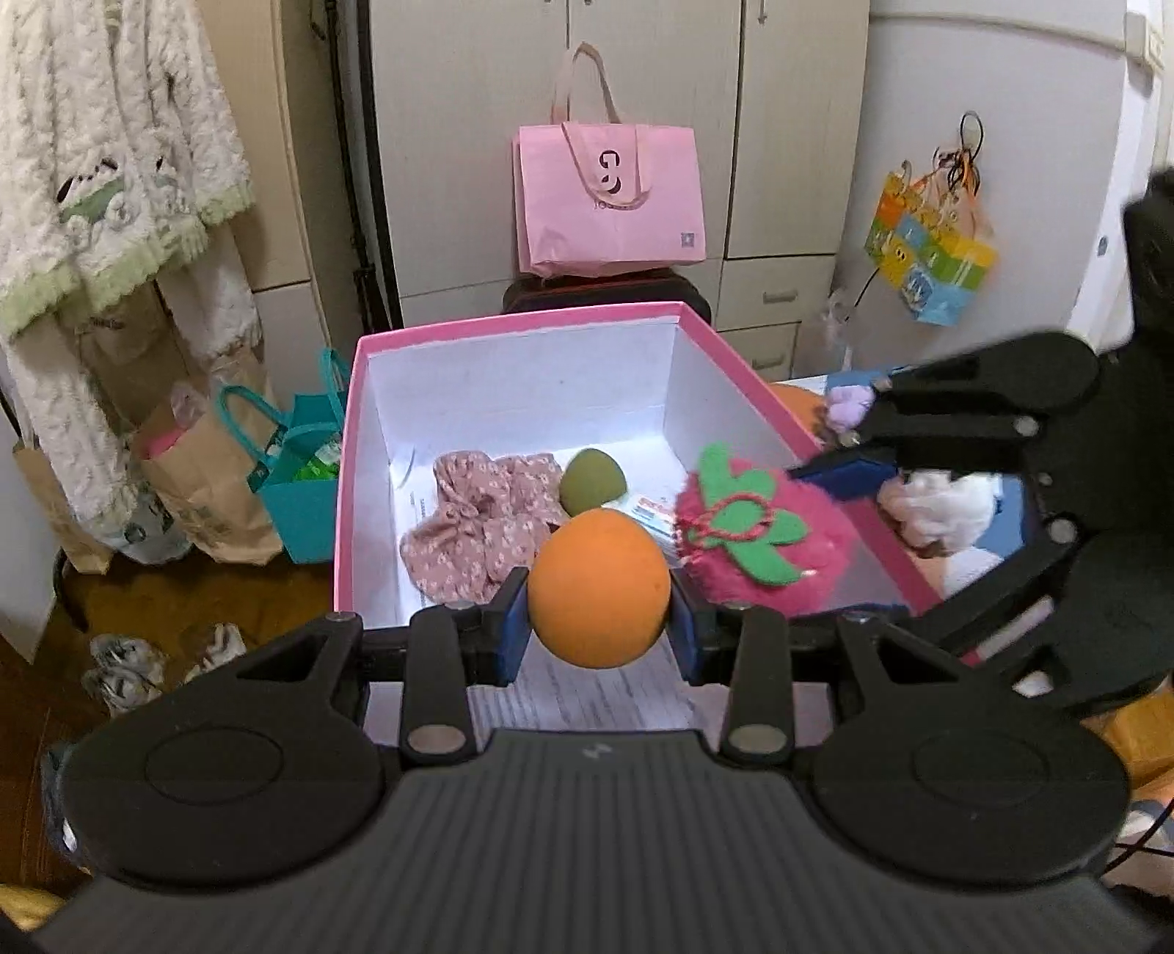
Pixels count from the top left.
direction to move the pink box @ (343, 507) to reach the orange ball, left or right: right
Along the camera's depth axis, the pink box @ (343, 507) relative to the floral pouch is closer.
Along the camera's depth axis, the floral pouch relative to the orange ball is farther.
